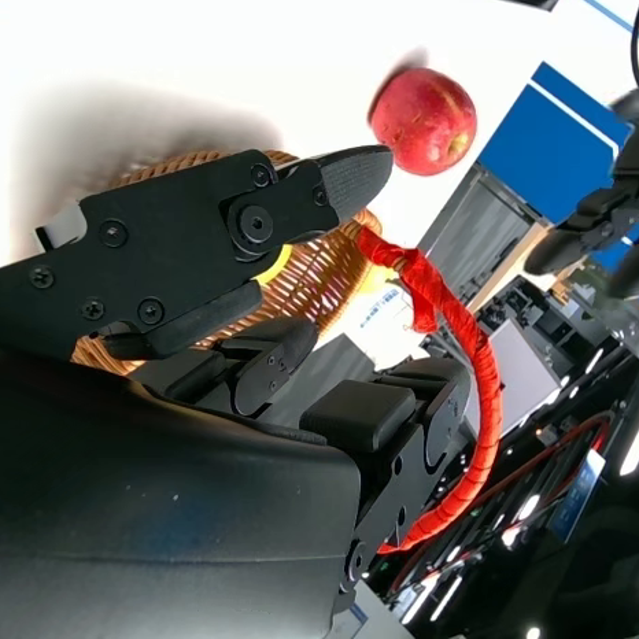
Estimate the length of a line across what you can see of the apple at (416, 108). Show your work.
Real span ≈ 8.0 cm
Edges: (392, 77), (457, 162)
Span in pixels = sqrt((457 - 392)^2 + (162 - 77)^2) = 107 px
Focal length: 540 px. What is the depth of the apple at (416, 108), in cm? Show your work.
Distance from the camera = focal length * real span / span in pixels = 540 * 8.0 / 107 = 40.4 cm
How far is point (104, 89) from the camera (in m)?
0.22
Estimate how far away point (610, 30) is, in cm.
105.5
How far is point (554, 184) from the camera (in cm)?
123.1
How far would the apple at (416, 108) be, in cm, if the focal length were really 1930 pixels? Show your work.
Distance from the camera = focal length * real span / span in pixels = 1930 * 8.0 / 107 = 144.3 cm
